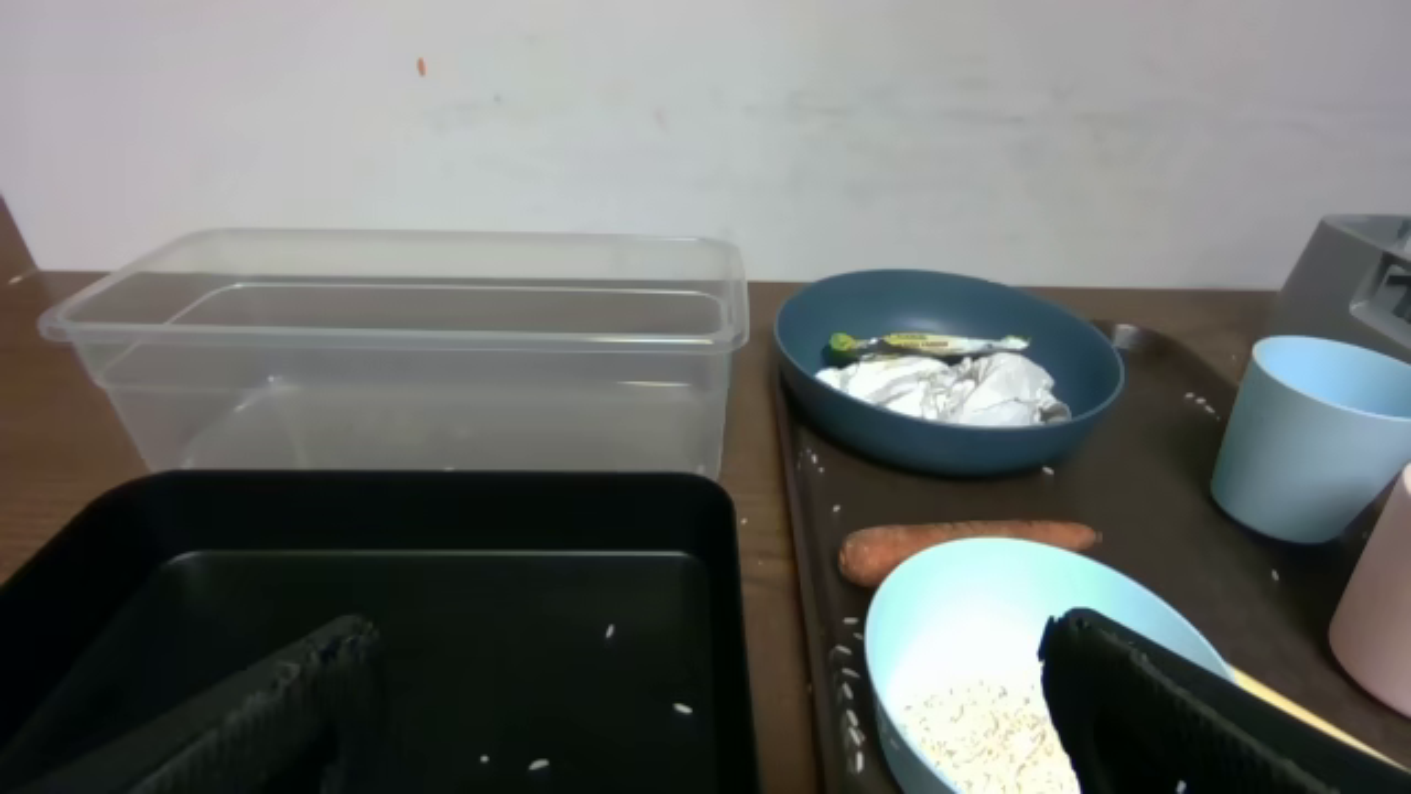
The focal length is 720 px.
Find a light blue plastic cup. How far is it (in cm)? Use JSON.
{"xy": [1315, 451], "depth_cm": 32.0}
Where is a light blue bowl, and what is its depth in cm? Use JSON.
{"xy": [966, 603], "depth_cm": 26.8}
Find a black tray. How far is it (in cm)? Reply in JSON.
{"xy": [492, 563], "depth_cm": 33.0}
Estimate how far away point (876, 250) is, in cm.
61.3
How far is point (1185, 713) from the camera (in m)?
0.067
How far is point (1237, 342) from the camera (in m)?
0.545
